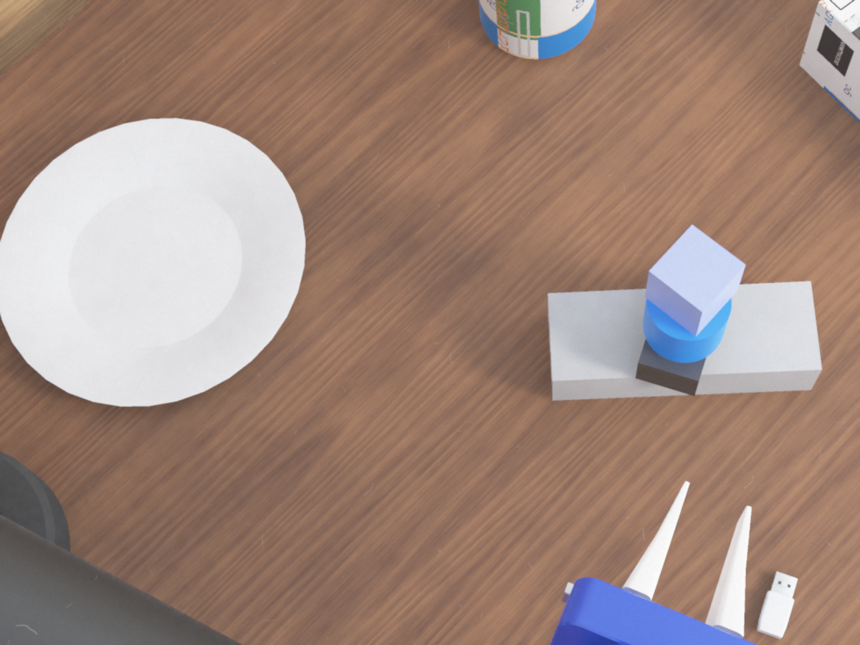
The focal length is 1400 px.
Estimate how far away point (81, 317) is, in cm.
87.4
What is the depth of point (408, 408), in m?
0.84
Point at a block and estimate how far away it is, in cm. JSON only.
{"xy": [740, 362], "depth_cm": 79.5}
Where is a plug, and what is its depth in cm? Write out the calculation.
Pixel: (777, 605)
Endpoints: (769, 634), (787, 575)
Apparent span = √((787 - 769)² + (634 - 575)²) = 62 px
True span ≈ 3.5 cm
Distance from the camera = focal length · true span / apparent span = 1400 · 3.5 / 62 = 79.0 cm
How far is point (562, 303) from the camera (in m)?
0.82
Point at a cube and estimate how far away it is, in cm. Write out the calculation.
Pixel: (694, 280)
Endpoints: (667, 313), (720, 246)
Apparent span = √((720 - 667)² + (313 - 246)²) = 85 px
True span ≈ 4.5 cm
Distance from the camera = focal length · true span / apparent span = 1400 · 4.5 / 85 = 74.1 cm
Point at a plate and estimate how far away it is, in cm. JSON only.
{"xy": [150, 262], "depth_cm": 88.4}
